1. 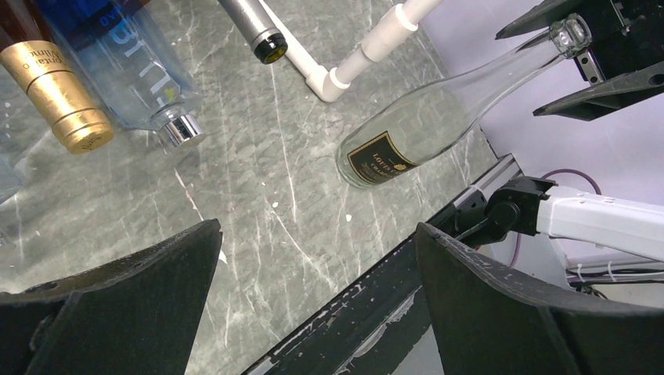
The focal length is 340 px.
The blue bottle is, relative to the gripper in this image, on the left.
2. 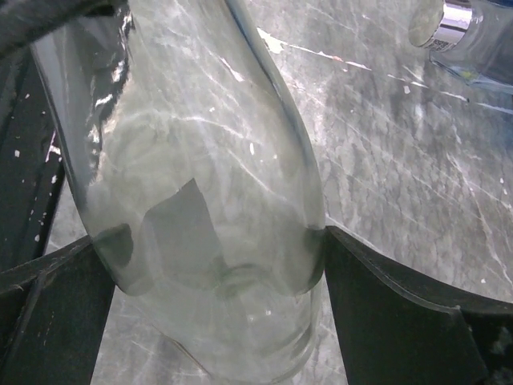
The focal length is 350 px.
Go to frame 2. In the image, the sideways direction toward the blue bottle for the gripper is right.
